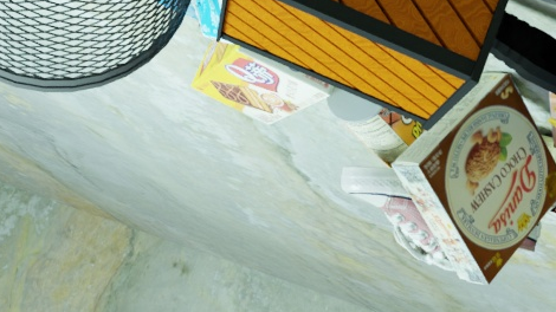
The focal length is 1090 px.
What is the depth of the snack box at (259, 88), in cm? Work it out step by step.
Opposite edges: (209, 46), (326, 99)
Physical span ≈ 14.2 cm
Span in pixels = √((326 - 209)² + (99 - 46)²) = 128 px
Distance = focal length × physical span / span in pixels = 1090 × 14.2 / 128 = 120.9 cm
